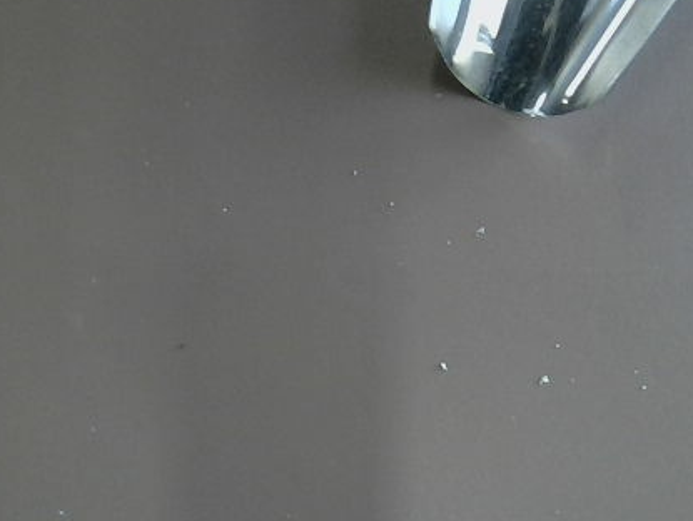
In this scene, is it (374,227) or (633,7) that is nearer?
(633,7)

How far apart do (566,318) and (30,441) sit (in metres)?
0.23

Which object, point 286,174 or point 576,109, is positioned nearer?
point 576,109

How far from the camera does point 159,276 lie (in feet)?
1.05

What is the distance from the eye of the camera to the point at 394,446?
0.30 metres

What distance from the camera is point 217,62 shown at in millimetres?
311

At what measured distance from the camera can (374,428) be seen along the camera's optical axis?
1.006 feet

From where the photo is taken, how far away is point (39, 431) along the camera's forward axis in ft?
1.08

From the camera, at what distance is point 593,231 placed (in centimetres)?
28.9

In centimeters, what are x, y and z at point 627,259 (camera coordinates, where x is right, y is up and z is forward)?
(10.7, 0.0, 28.7)

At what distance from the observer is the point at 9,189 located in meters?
0.33

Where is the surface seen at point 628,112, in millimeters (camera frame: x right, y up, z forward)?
(106, 56, 285)

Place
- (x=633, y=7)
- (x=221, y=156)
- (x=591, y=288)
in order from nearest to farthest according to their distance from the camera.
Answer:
(x=633, y=7), (x=591, y=288), (x=221, y=156)

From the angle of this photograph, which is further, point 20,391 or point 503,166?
point 20,391

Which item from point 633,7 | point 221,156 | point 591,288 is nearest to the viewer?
point 633,7

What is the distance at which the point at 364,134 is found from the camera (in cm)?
30.3

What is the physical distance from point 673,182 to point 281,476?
193 millimetres

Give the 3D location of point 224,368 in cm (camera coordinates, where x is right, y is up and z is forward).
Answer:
(-4.9, -4.4, 31.6)

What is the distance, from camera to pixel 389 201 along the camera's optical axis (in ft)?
0.99

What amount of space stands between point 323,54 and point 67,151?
111 millimetres

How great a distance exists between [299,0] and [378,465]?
0.606 ft

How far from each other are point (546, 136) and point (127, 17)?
17.1cm
